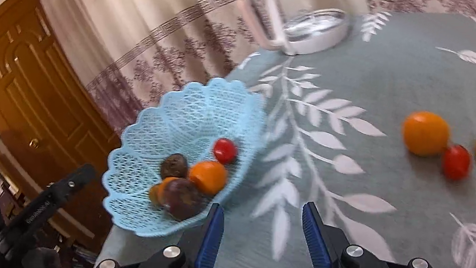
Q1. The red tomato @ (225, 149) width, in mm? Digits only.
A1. 25

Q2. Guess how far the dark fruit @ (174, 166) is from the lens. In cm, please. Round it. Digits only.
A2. 25

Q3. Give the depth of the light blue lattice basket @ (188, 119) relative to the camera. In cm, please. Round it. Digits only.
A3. 31

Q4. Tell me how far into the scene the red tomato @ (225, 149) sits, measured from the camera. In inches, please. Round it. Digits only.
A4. 10

